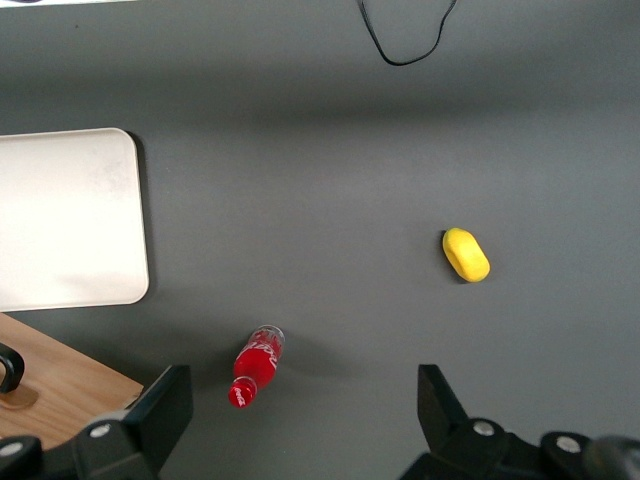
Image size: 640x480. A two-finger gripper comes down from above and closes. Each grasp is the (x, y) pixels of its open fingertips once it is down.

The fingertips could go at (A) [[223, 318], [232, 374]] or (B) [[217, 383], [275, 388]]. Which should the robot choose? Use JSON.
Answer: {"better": "B", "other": "finger_hits_object"}

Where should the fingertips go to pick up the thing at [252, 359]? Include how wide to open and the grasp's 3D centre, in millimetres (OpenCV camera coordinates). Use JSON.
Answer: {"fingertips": [[223, 372], [271, 386]], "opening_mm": 59, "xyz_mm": [-89, 162, 446]}

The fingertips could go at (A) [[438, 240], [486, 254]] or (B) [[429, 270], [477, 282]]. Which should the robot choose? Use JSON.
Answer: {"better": "A", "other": "slips"}

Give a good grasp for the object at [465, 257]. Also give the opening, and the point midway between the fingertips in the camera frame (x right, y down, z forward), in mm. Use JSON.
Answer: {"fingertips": [[445, 269], [479, 239]], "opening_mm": 67, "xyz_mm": [207, 21, 578]}

